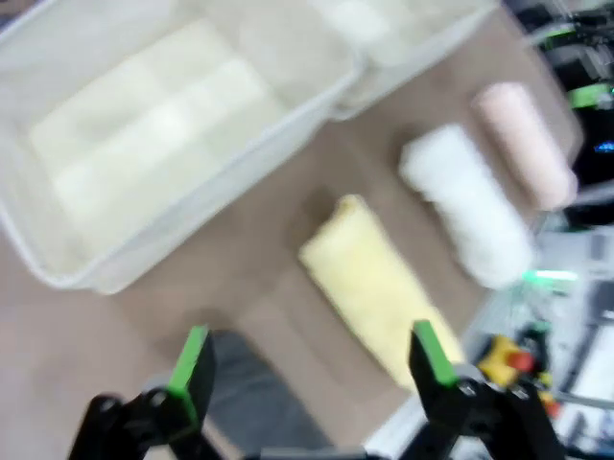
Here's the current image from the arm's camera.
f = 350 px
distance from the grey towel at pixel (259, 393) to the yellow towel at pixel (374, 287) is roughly 13.8 cm
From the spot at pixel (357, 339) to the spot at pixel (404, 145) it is 24.9 cm.
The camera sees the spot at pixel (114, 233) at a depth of 30.1 cm.
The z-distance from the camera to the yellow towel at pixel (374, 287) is 31.2 cm.
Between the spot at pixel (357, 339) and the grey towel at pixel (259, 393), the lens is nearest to the grey towel at pixel (259, 393).
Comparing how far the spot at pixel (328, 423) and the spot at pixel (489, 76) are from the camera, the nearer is the spot at pixel (328, 423).
